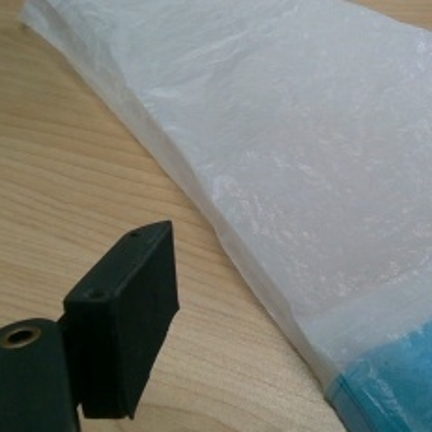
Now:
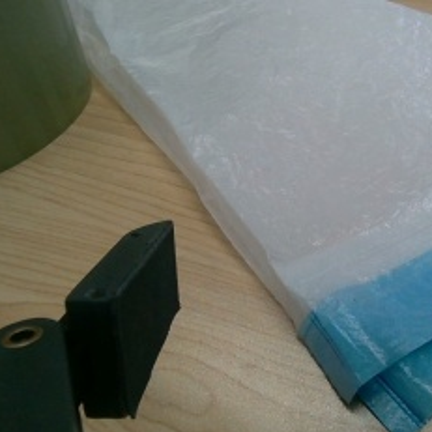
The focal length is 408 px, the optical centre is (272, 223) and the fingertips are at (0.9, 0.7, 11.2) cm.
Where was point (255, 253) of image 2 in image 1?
[278, 306]
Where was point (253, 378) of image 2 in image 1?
out of view
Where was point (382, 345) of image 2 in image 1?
[417, 416]
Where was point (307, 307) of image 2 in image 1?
[335, 370]
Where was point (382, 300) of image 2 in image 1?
[415, 361]
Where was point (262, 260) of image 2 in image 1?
[287, 315]
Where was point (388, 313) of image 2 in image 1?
[421, 377]
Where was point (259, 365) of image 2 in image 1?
[283, 429]
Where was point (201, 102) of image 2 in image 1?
[219, 137]
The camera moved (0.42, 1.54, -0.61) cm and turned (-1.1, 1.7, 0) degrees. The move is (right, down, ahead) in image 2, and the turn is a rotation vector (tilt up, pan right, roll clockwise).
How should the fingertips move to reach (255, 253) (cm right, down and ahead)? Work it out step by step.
Match in image 1: (278, 306)
Lens distortion: small
With the camera's turn undone = (278, 306) rotated by (1.1, -1.7, 0) degrees = (266, 298)
Disparity in y = 298 - 253 = 45 px
Pixels from centre = 298 - 223 = 75 px
Depth = (focal length · move down - pixels from centre · move ahead) / disparity = (408 · 1.54 - 75 · (-0.61)) / 45 = (628.32 - (-45.75)) / 45 = 674.07 / 45 = 15.0 cm
Right of the camera = (x - centre x) · depth / focal length = (255 - 272) · 15.0 / 408 = -0.6 cm
Down from the camera = (y - centre y) · depth / focal length = (253 - 223) · 15.0 / 408 = 1.1 cm
Offset = (right, down, depth) - fingertips = (-0.6, 1.1, 15.0) - (0.9, 0.7, 11.2) = (-1.5, 0.4, 3.8) cm
Would closing now pinch that exact spot? no
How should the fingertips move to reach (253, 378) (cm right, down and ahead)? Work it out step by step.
Match in image 1: out of view, so can't triangulate
Depth ≈ 12.8 cm
Right of the camera = (x - centre x) · depth / focal length = (253 - 272) · 12.8 / 408 = -0.6 cm
Down from the camera = (y - centre y) · depth / focal length = (378 - 223) · 12.8 / 408 = 4.9 cm
Offset = (right, down, depth) - fingertips = (-0.6, 4.9, 12.8) - (0.9, 0.7, 11.2) = (-1.5, 4.2, 1.6) cm
Would closing now pinch that exact spot? no
